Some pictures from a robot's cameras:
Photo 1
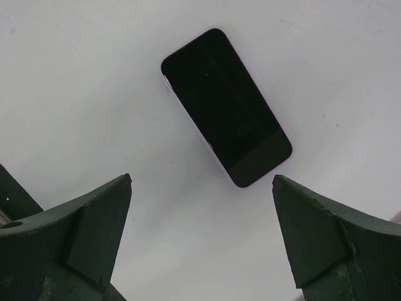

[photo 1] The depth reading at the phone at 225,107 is 0.24 meters.
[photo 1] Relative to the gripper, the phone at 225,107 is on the right.
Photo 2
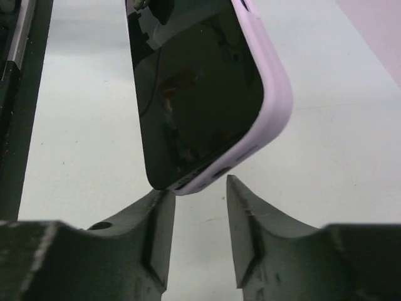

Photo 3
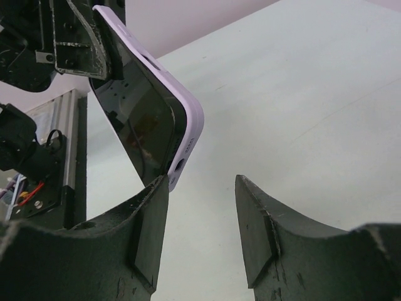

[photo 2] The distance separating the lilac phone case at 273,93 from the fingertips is 0.09 meters.
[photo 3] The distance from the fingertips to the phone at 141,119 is 0.05 meters.
